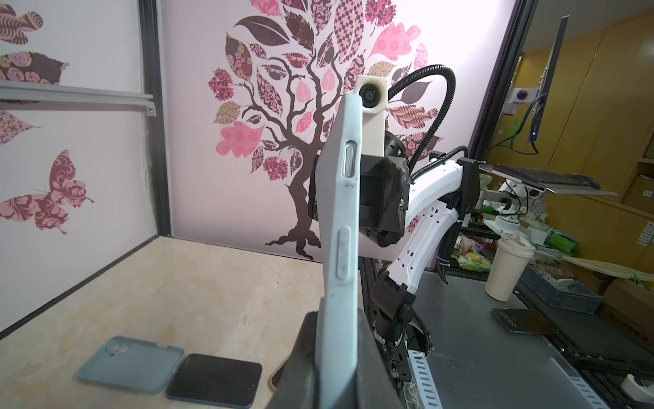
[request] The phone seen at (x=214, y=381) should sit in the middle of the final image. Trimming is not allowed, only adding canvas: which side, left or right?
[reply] Left.
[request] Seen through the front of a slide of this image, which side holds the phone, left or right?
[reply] Left.
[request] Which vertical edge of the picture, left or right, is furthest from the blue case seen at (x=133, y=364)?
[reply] Right.
